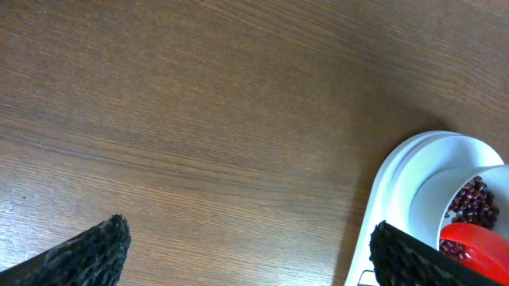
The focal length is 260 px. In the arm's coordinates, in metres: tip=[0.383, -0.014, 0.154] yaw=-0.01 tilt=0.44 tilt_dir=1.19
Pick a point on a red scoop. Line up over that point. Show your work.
Red scoop: pixel (487, 246)
Spot straight below the gripper: (226, 170)
Gap right in the picture: about 0.194 m
Gap up in the picture: about -0.048 m
Picture right, in the arm's axes = (cos(yaw), sin(yaw)) = (cos(-0.01), sin(-0.01)) = (1.000, -0.010)
Picture up, in the arm's axes = (-sin(yaw), cos(yaw)) = (0.010, 1.000)
Move = gap right * picture right + gap up * picture up = 0.194 * (1.000, -0.010) + (-0.048) * (0.010, 1.000) = (0.194, -0.050) m
Target = tip + move = (0.383, -0.014) + (0.194, -0.050) = (0.577, -0.064) m
Length of the move = sqrt(0.194^2 + (-0.050)^2) = 0.200 m
Lined up to begin with (within 0.02 m)? 0.200 >= 0.02, so no
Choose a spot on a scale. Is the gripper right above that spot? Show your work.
Scale: pixel (437, 151)
Spot straight below the gripper: (226, 170)
Gap right in the picture: about 0.206 m
Gap up in the picture: about 0.021 m
Picture right, in the arm's axes = (cos(yaw), sin(yaw)) = (cos(-0.01), sin(-0.01)) = (1.000, -0.010)
Picture up, in the arm's axes = (-sin(yaw), cos(yaw)) = (0.010, 1.000)
Move = gap right * picture right + gap up * picture up = 0.206 * (1.000, -0.010) + 0.021 * (0.010, 1.000) = (0.206, 0.019) m
Target = tip + move = (0.383, -0.014) + (0.206, 0.019) = (0.589, 0.005) m
Length of the move = sqrt(0.206^2 + 0.019^2) = 0.207 m
Lined up (within 0.02 m)? 0.207 >= 0.02, so no
